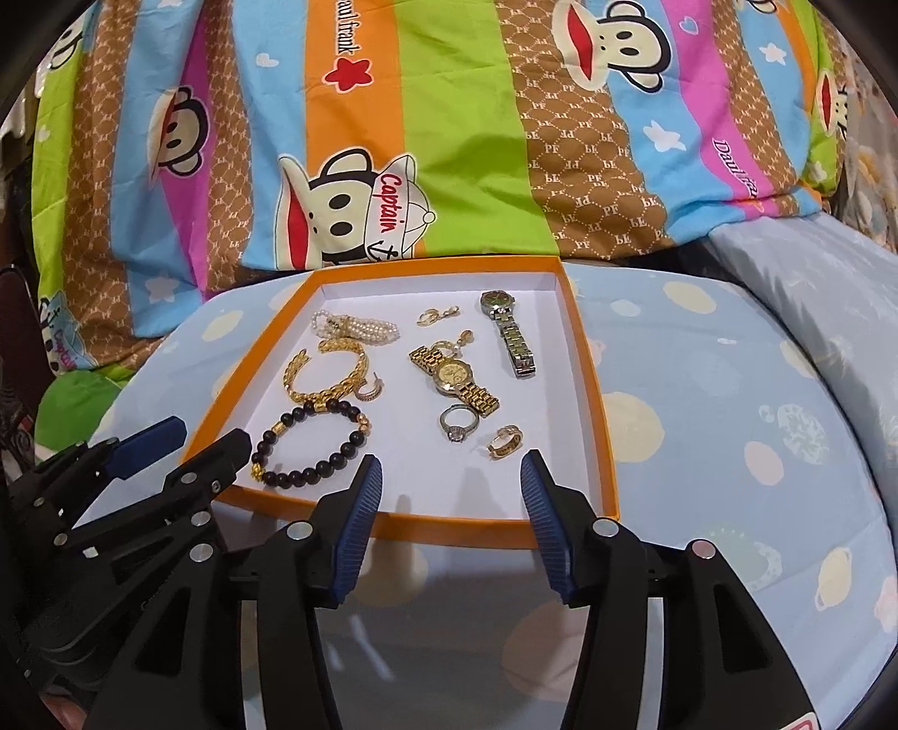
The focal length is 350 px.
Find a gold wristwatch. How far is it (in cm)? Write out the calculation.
Position in the image: (453, 378)
Opposite edges: (440, 392), (469, 366)
Span in pixels = √((469 − 440)² + (392 − 366)²) = 39 px
Physical span ≈ 2.3 cm
Distance from the camera = focal length × physical span / span in pixels = 350 × 2.3 / 39 = 20.6 cm
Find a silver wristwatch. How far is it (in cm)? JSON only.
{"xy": [497, 305], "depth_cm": 24.9}
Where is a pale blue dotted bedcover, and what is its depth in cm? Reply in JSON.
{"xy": [734, 447], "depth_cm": 14.1}
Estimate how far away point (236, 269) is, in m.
0.421
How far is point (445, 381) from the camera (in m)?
0.199
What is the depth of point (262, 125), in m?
0.329
